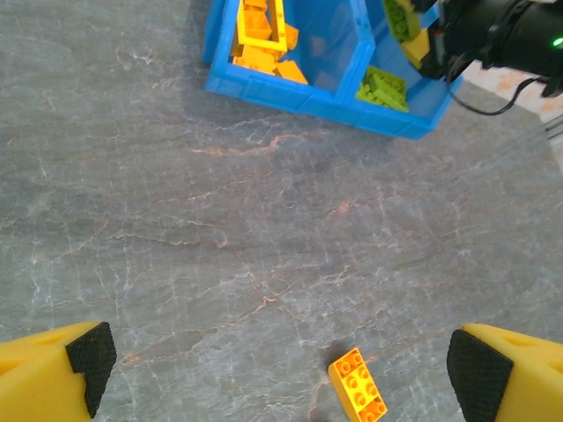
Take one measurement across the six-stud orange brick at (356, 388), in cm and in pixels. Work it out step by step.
True span: about 3.6 cm
Opposite edges: (339, 397), (373, 381)
Span in the image = sqrt((373 - 339)^2 + (397 - 381)^2) = 38 px
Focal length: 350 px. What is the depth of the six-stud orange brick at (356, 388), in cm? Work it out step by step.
Distance = focal length * true span / span in the image = 350 * 3.6 / 38 = 33.2 cm
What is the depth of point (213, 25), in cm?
36.9
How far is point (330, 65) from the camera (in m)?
0.410
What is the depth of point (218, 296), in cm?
31.3
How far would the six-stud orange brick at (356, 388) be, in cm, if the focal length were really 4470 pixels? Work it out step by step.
Distance = focal length * true span / span in the image = 4470 * 3.6 / 38 = 423.5 cm
